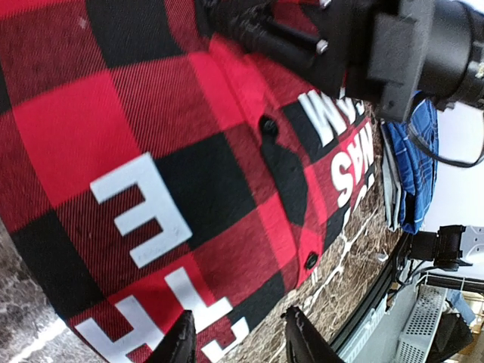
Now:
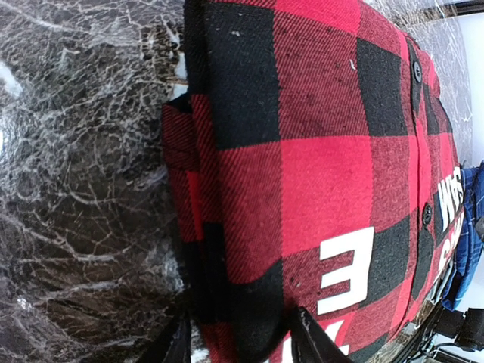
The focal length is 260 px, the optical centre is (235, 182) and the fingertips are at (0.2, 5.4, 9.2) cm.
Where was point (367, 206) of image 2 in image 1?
[126, 134]
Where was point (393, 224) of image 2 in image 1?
[186, 145]
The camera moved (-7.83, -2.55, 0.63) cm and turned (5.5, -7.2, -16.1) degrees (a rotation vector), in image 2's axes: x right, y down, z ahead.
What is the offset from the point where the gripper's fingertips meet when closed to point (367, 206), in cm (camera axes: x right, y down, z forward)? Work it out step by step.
Match in image 1: (126, 134)
Lens distortion: too large to triangulate
Depth ≈ 8.9 cm
Right of the camera ≈ 5.0 cm
Down from the camera ≈ 0.9 cm
From the fingertips = (right, down, depth) - fingertips = (5.0, 0.9, 8.9) - (0.2, 5.4, 9.2) = (4.8, -4.5, -0.3) cm
Would the fingertips close on that exact spot? no
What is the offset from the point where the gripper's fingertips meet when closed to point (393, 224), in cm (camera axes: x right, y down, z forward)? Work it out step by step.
Match in image 1: (186, 145)
Lens distortion: too large to triangulate
Depth ≈ 10.0 cm
Right of the camera ≈ 7.0 cm
Down from the camera ≈ 1.9 cm
From the fingertips = (right, down, depth) - fingertips = (7.0, 1.9, 10.0) - (0.2, 5.4, 9.2) = (6.8, -3.5, 0.8) cm
Would the fingertips close on that exact spot? no
